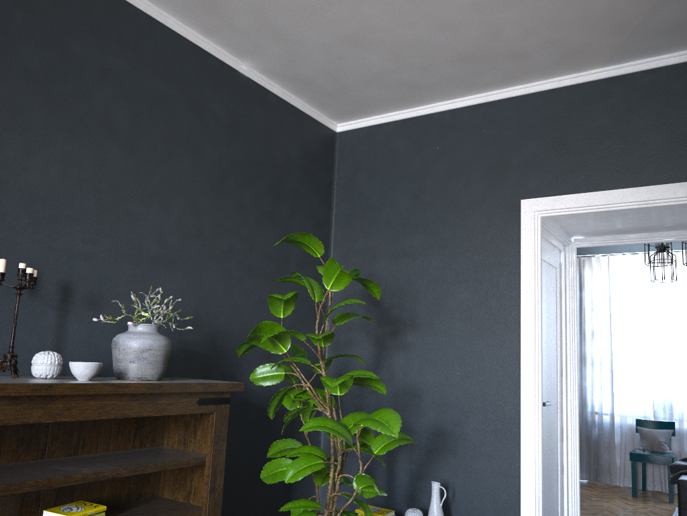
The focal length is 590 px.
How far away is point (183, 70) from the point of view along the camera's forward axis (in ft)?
10.3

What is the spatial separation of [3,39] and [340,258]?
7.90ft

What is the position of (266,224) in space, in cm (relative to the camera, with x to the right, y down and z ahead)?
(-47, -26, 366)

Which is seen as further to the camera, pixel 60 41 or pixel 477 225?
pixel 477 225

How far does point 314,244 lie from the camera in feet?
9.67

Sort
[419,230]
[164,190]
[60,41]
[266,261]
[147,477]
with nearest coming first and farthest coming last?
[60,41]
[147,477]
[164,190]
[266,261]
[419,230]

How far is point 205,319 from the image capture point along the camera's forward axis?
3.20 m

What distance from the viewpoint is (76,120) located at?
8.56 feet

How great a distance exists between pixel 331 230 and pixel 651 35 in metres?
2.25

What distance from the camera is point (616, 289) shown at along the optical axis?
7396 mm

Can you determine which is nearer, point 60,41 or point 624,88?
point 60,41

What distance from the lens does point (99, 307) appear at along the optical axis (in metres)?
2.66

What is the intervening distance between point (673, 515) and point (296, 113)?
5.09m

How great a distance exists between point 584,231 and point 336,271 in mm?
2099

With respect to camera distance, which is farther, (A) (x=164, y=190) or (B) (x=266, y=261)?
(B) (x=266, y=261)

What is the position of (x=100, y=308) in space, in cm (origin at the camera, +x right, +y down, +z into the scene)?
(-109, 18, 267)

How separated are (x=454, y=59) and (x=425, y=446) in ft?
7.48

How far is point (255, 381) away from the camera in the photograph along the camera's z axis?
298 cm

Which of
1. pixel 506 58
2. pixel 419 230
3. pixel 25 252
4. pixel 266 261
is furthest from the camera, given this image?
pixel 419 230

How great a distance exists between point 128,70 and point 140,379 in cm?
147

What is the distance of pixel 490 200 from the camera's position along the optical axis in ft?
11.9

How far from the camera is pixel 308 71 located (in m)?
3.58

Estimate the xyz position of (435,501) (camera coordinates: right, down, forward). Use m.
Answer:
(0.50, 1.28, 3.25)
